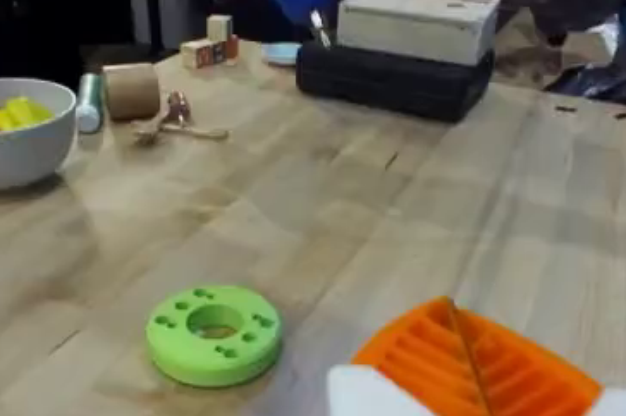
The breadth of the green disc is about 8.6 cm.
